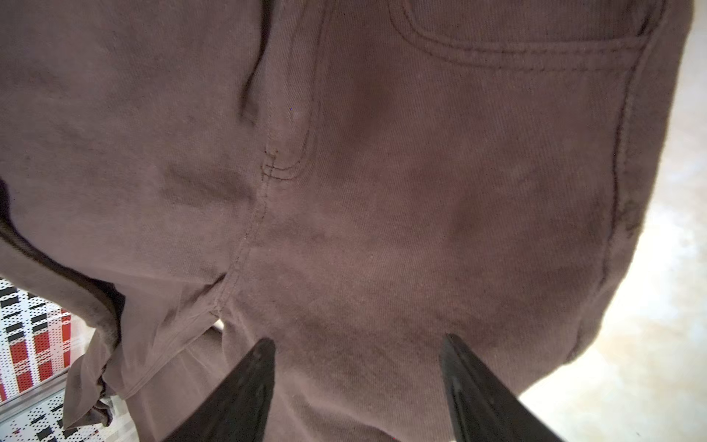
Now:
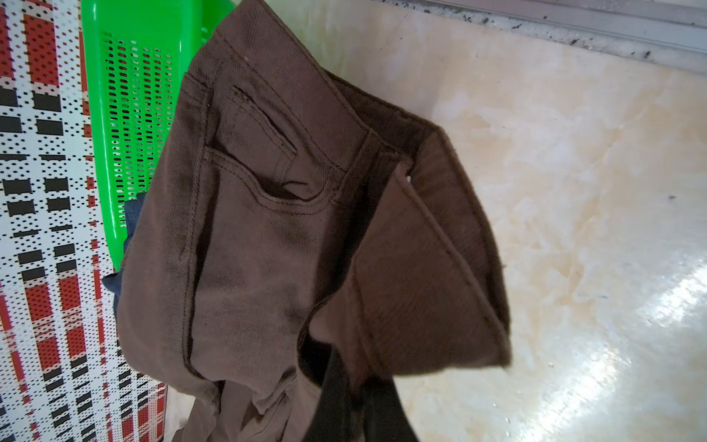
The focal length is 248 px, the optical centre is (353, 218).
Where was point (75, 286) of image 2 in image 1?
out of view
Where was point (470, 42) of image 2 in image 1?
out of view
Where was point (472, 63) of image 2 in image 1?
out of view
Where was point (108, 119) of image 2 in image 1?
out of view
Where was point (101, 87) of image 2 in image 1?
out of view
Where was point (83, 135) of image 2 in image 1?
out of view
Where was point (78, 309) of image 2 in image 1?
out of view
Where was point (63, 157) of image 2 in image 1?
out of view
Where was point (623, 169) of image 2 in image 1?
out of view
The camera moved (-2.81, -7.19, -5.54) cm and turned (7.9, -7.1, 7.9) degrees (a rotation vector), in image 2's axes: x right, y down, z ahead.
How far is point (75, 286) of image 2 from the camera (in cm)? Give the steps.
Same point in image 1: out of view, so can't triangulate
Estimated depth ≈ 43.8 cm
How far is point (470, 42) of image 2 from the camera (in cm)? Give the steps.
Same point in image 1: out of view, so can't triangulate
Estimated depth ≈ 17.0 cm
